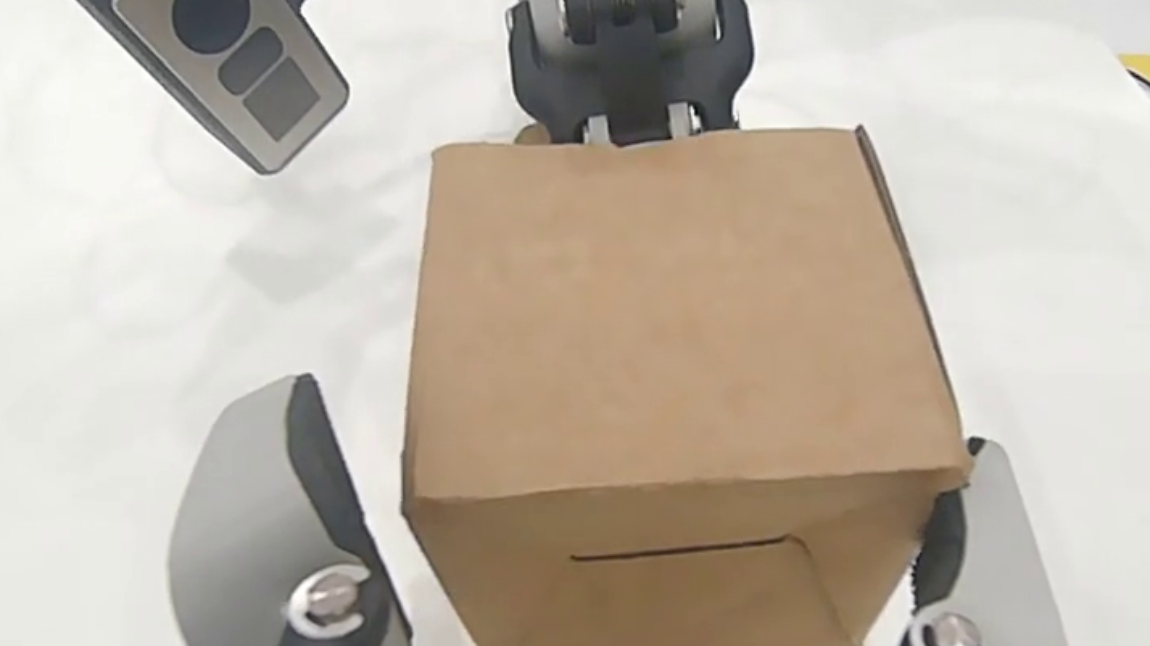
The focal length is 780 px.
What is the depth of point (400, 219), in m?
0.251
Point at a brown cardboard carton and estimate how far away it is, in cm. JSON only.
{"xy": [683, 421], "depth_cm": 10.5}
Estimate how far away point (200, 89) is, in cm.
16.8
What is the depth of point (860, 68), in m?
0.329
